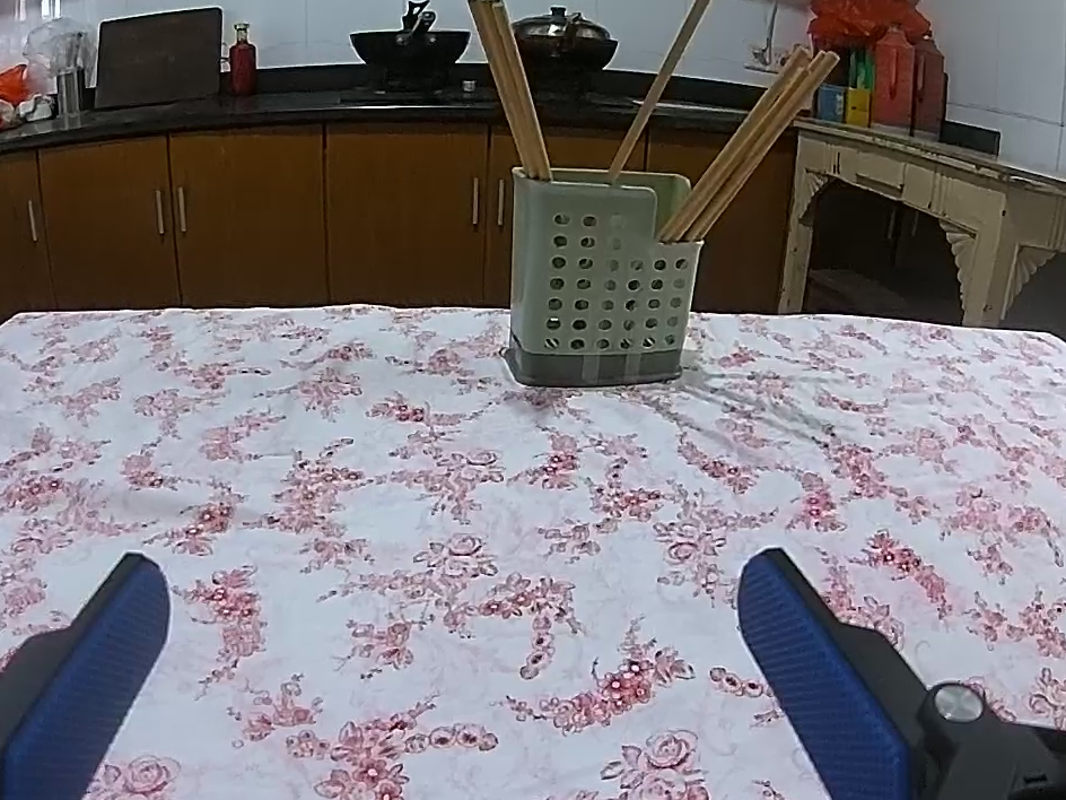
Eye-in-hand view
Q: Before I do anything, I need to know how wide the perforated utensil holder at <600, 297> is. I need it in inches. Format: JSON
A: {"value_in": 5.1}
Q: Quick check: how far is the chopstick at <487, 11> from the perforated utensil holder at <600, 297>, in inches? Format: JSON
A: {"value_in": 8.0}
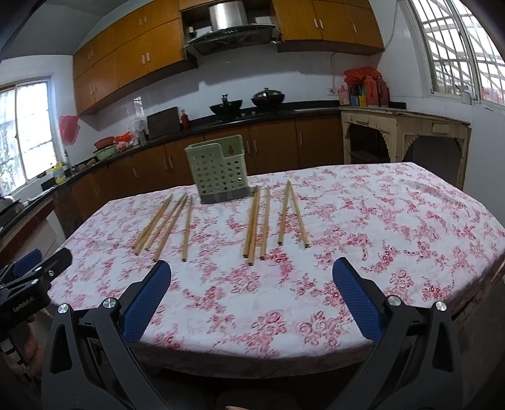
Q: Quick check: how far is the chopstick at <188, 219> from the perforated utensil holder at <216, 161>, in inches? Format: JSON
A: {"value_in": 5.7}
